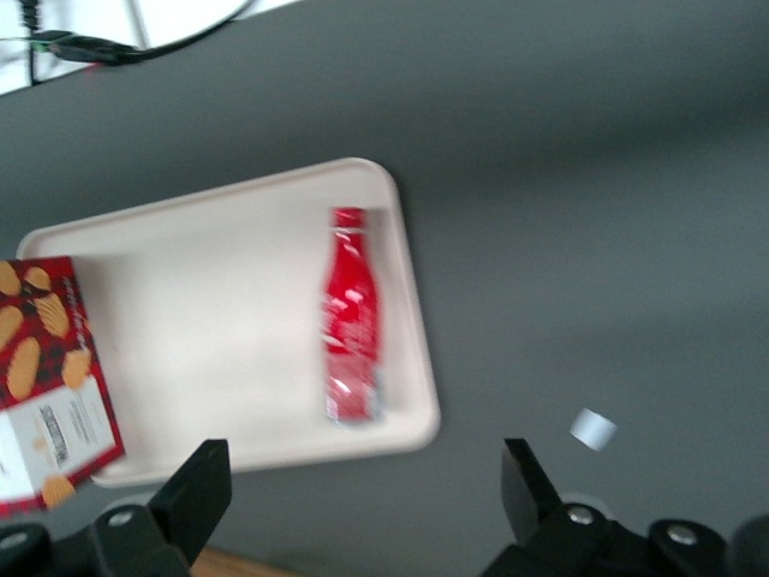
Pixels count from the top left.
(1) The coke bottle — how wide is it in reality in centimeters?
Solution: I'd estimate 4.8 cm.
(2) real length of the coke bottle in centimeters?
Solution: I make the coke bottle about 18.8 cm.
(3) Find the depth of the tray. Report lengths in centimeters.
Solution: Roughly 45.3 cm.
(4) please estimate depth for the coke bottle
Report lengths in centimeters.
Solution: The camera is 39.8 cm from the coke bottle.
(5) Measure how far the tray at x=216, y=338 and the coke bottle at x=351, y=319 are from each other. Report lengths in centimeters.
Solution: About 14.9 cm apart.
